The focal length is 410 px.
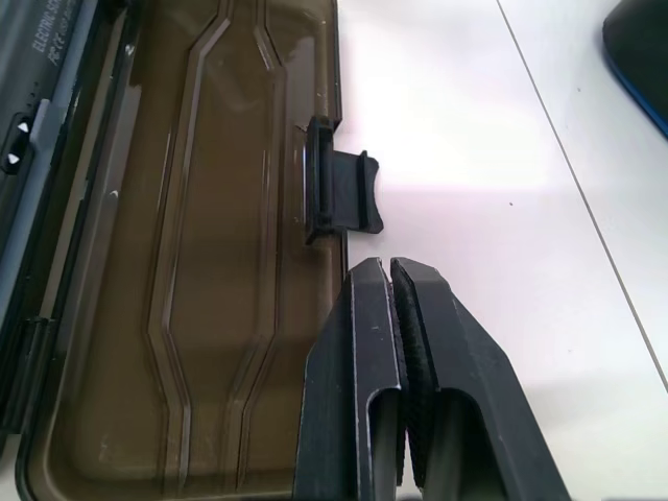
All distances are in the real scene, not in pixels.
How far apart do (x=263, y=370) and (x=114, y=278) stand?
0.056m

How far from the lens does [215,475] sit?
115 mm

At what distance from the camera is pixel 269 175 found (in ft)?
0.541

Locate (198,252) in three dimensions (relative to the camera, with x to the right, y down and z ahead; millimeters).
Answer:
(-45, 1, 142)

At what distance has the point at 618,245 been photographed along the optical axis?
22.3cm

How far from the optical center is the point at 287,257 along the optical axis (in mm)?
152

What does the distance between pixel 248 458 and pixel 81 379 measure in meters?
0.054

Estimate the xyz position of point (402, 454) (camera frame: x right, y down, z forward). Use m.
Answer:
(0.012, 0.032, 0.064)

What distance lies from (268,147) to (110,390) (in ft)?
0.346

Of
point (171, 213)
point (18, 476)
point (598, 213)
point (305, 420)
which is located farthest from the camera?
point (598, 213)

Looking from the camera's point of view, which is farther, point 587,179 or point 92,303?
point 587,179

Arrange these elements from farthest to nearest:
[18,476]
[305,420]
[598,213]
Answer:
[598,213]
[18,476]
[305,420]

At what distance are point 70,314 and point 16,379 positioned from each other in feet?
0.071

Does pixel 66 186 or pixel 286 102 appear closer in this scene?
pixel 66 186

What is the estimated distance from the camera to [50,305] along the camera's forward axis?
0.119 m

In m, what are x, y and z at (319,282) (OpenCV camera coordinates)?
(-0.003, 0.012, 0.149)

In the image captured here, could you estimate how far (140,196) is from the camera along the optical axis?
0.472ft

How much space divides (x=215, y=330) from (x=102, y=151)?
0.077m

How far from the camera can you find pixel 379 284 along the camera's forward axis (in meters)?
0.078

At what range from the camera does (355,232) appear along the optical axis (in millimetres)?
172

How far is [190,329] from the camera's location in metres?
0.130

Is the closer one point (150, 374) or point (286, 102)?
point (150, 374)

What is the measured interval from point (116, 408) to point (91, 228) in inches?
2.28
